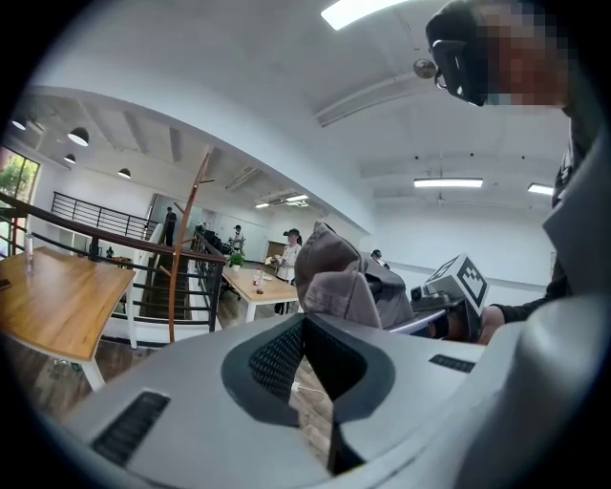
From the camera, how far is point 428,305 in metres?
0.154

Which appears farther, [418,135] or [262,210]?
[262,210]

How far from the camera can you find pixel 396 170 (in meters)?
2.655

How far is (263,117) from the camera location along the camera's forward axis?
4.803ft

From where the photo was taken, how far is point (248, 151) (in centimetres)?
138.0

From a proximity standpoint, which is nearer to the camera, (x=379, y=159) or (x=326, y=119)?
(x=326, y=119)

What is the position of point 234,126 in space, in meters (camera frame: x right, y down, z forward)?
(-0.794, -1.284, 1.231)

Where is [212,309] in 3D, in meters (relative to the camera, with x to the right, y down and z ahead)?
(-1.014, 0.720, 1.311)

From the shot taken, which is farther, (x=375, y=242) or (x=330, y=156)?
(x=375, y=242)

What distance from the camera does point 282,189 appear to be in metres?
5.177

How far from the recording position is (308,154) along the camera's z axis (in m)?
2.037

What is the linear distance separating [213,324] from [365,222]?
3.575m

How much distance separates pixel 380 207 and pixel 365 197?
0.848 m

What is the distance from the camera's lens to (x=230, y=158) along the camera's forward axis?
3670mm

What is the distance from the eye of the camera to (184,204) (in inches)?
199.47

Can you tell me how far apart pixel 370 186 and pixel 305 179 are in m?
2.366

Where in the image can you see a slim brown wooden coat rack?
(173,287)

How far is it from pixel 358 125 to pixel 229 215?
19.406ft
